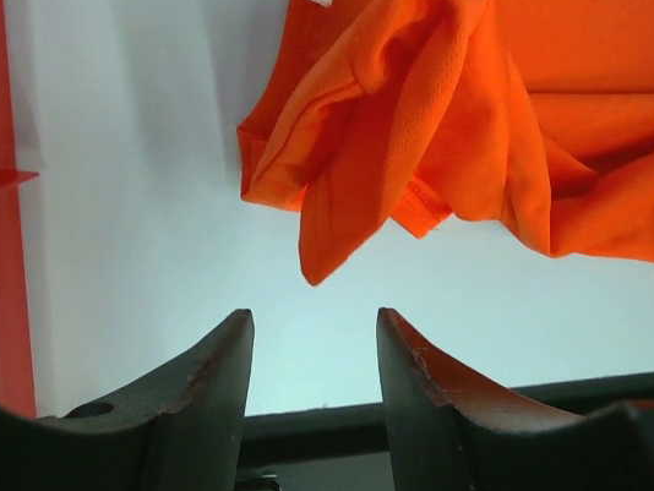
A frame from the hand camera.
(1) Estimate depth: the surface at column 369, row 304. Give it in centimeters.
Solution: ~27.0 centimetres.
(2) For the surface at column 638, row 377 and the orange cloth at pixel column 413, row 113, how much farther from the camera is the first? Give it in centimeters.
Solution: ~17.3 centimetres.
(3) the camera and the surface at column 603, row 349 less than 70 centimetres apart? True or false?
Solution: True.
